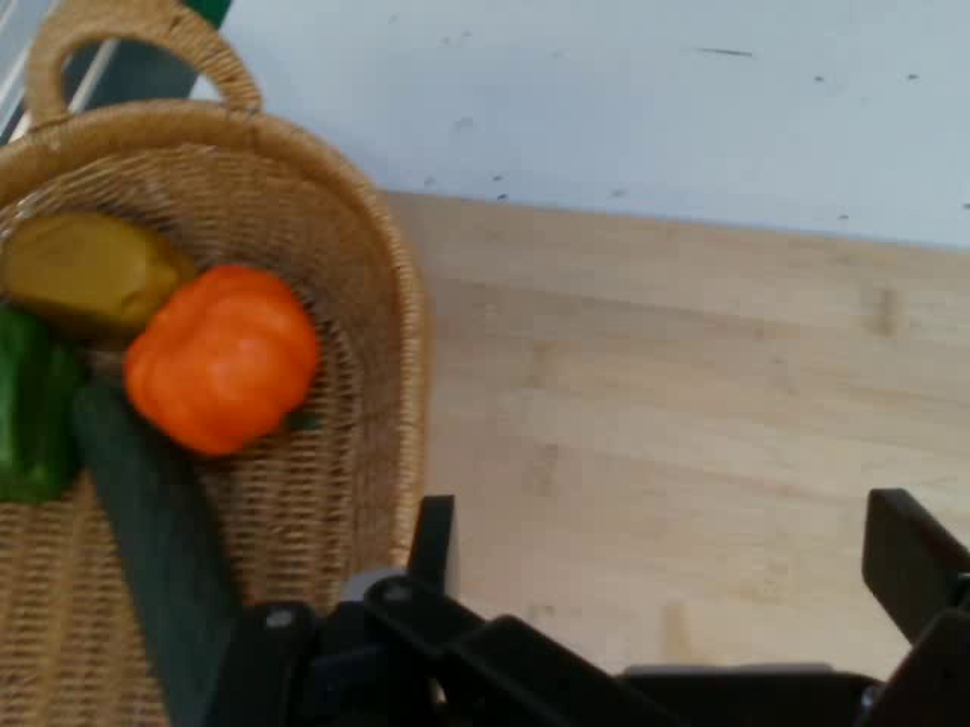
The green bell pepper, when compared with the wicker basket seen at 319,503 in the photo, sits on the left.
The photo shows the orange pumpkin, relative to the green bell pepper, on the right.
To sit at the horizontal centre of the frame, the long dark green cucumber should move right.
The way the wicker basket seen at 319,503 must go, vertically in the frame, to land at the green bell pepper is up.
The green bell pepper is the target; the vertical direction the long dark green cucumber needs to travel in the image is up.
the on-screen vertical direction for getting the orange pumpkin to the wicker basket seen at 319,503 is down
